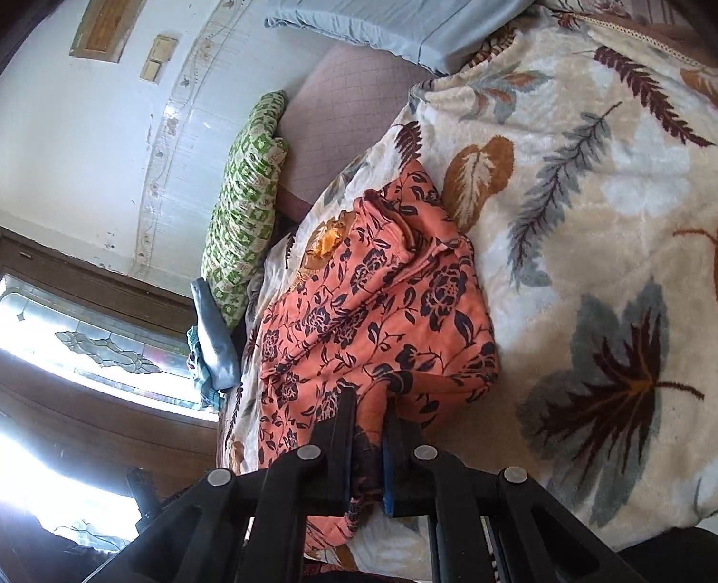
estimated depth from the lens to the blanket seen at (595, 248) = 16.7 cm
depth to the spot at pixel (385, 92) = 50.8 cm
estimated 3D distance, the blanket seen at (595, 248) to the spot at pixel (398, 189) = 28.6 cm
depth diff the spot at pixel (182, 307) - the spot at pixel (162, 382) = 25.0 cm
